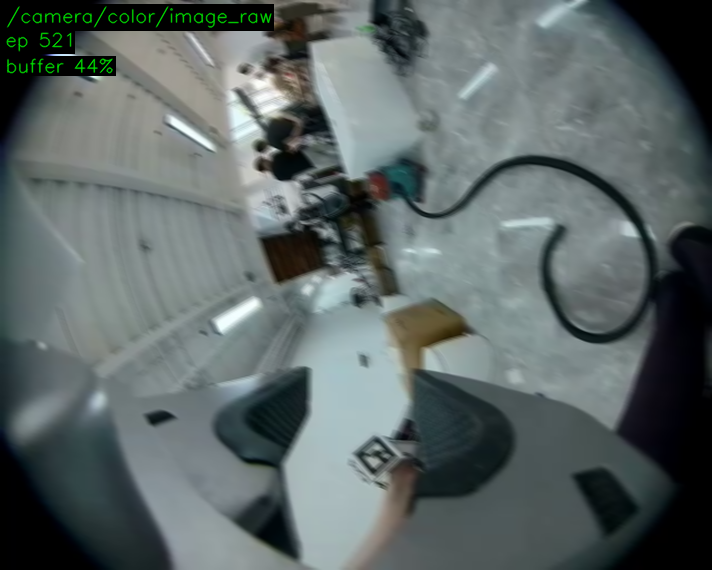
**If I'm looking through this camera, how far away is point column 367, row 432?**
1.44 m

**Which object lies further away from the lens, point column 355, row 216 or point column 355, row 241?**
point column 355, row 241

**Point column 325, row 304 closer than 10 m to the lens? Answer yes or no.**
yes

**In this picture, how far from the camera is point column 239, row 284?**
2.77 m

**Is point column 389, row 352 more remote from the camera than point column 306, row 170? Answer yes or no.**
no

